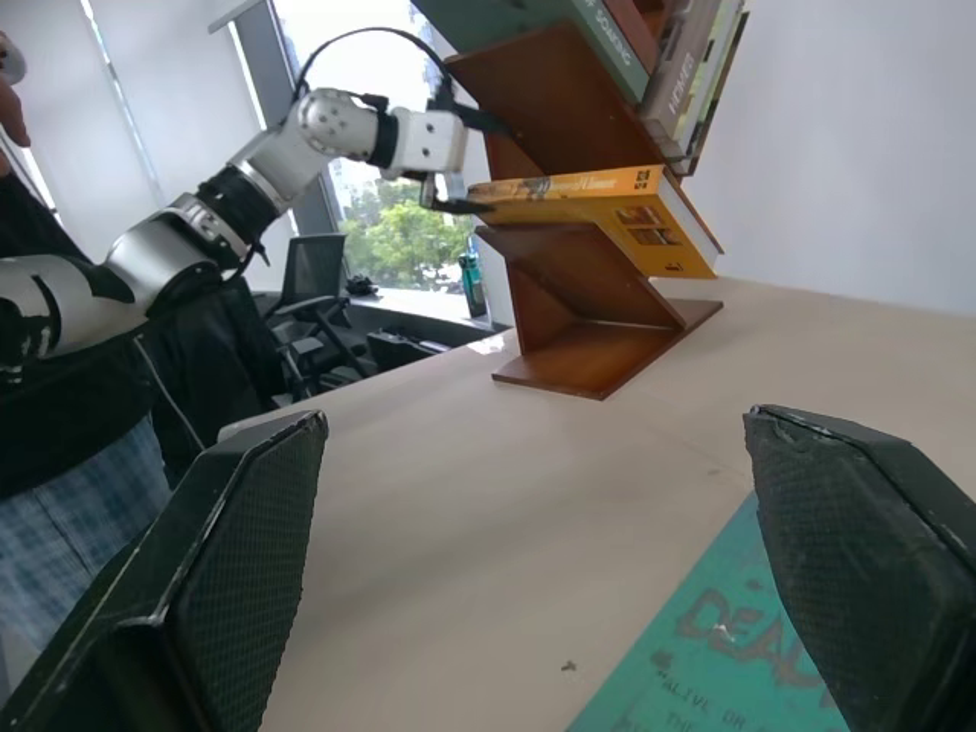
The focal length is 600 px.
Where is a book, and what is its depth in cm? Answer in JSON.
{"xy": [635, 205], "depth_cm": 50.8}
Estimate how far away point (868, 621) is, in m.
0.067
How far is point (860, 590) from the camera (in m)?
0.069
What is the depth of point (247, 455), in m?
0.075
